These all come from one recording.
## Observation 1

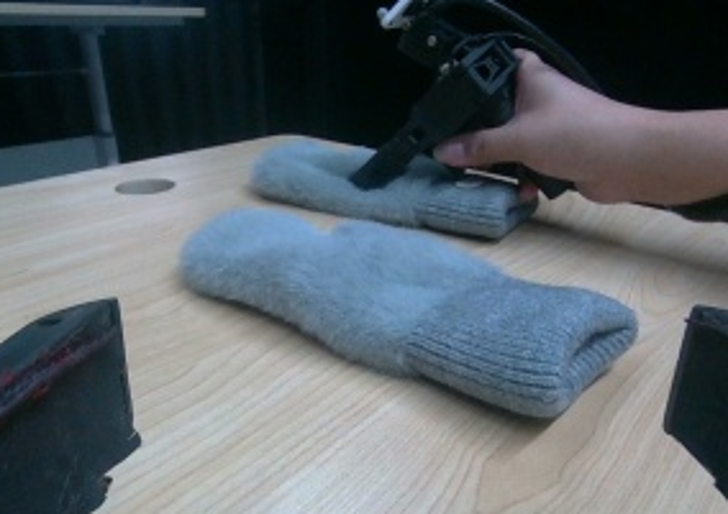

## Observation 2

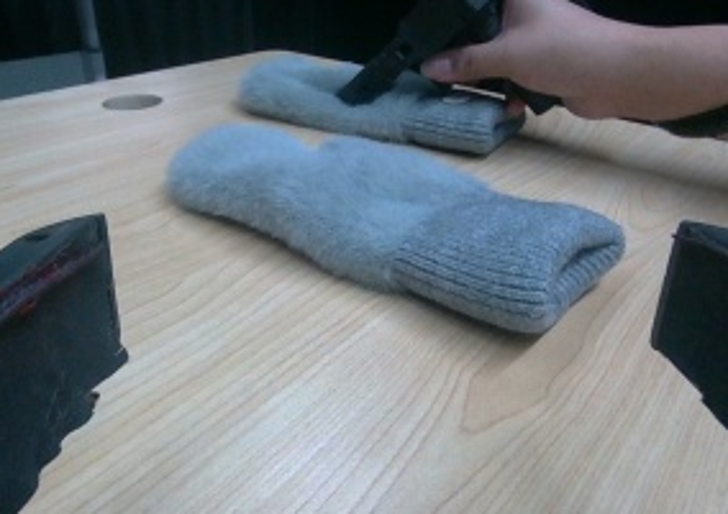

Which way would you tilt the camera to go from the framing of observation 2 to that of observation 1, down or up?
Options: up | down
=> up
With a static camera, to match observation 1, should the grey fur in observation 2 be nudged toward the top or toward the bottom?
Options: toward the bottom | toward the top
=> toward the bottom
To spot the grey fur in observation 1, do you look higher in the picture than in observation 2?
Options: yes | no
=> no
